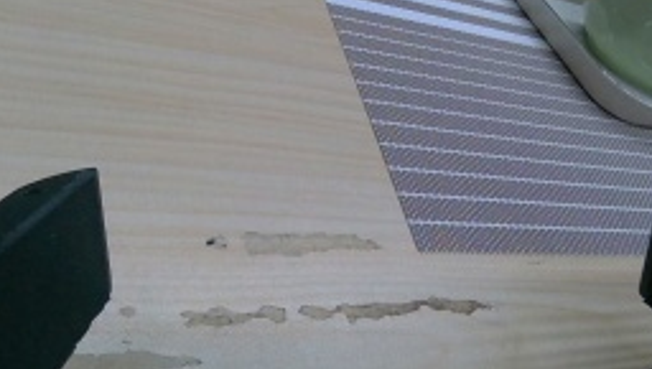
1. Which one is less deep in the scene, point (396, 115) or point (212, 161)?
Point (212, 161).
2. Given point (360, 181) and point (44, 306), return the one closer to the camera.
Point (44, 306).
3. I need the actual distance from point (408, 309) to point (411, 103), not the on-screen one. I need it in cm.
Approx. 10.8 cm.
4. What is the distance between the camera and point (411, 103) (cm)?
Approx. 25.1 cm.
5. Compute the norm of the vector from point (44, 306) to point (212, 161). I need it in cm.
Approx. 11.8 cm.
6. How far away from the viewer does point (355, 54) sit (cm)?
Approx. 26.2 cm.
